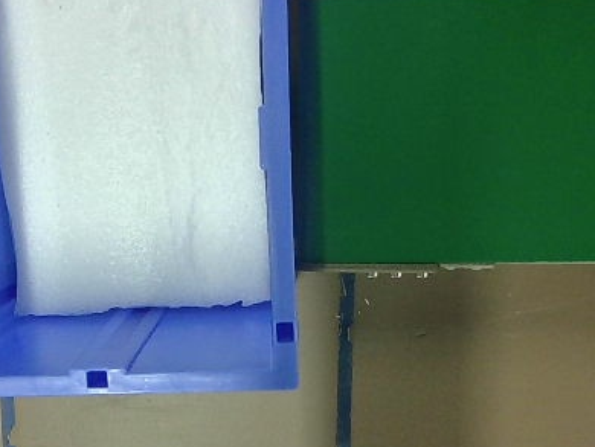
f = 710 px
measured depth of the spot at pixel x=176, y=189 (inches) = 17.2
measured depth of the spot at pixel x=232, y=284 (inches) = 17.5
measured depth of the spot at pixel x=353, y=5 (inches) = 15.5
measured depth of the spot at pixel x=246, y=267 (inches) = 17.5
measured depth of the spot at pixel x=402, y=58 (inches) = 15.7
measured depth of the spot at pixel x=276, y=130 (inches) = 13.1
